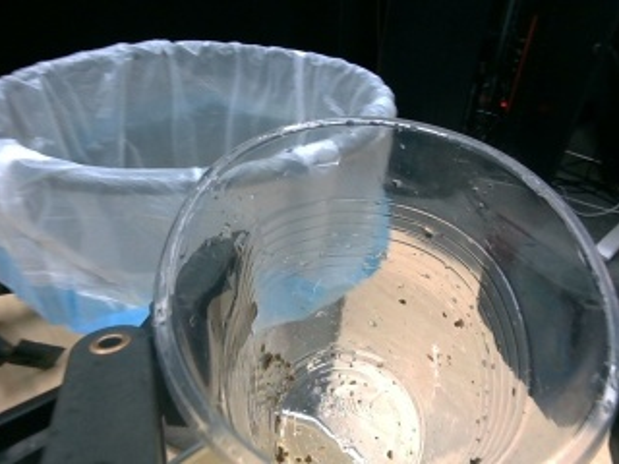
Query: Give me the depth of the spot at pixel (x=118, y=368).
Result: Its depth is about 6.4 cm.
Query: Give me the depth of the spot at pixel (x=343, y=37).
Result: Its depth is about 148.6 cm.
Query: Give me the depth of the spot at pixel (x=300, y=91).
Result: Its depth is about 33.8 cm.
